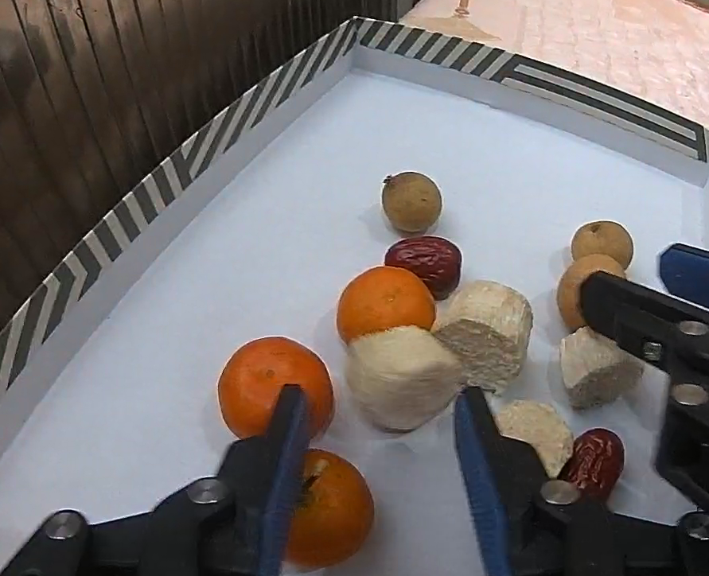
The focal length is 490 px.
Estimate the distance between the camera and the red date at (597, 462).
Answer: 12.6 cm
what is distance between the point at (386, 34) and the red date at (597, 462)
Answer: 24.4 cm
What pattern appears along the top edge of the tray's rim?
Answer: Dark and light diagonal stripes
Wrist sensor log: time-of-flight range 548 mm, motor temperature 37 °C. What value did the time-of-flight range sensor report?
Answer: 548 mm
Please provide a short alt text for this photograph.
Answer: A gripper reaches over assorted fruits and pale chunks scattered in a shallow white tray.
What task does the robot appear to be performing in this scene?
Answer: Picking up or sorting food items
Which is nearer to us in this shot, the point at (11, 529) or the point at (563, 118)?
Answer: the point at (11, 529)
